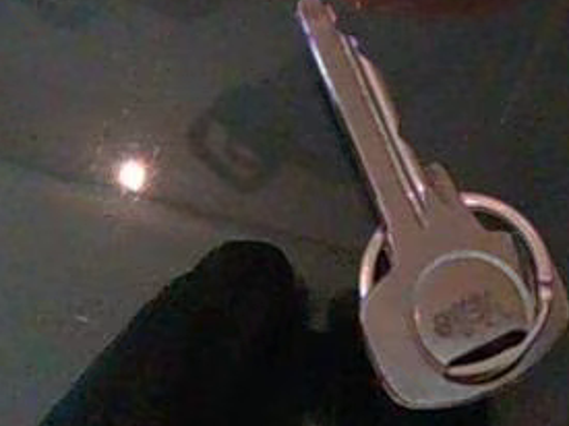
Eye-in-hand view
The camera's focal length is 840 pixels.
distance camera point column 447, row 385 Answer: 9.5 centimeters
How much distance separates the camera from the plain silver key at column 425, row 265? Answer: 9.8 centimeters
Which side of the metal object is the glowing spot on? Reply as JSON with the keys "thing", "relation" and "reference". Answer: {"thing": "bright spot of light", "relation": "to the left of", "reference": "key"}
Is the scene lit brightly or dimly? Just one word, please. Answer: Dimly
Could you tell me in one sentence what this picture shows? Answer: A silver-coloured metal key with a ring through its head is seen close up against a dark, slightly reflective surface, with a bright spot of light and a black shape nearby.
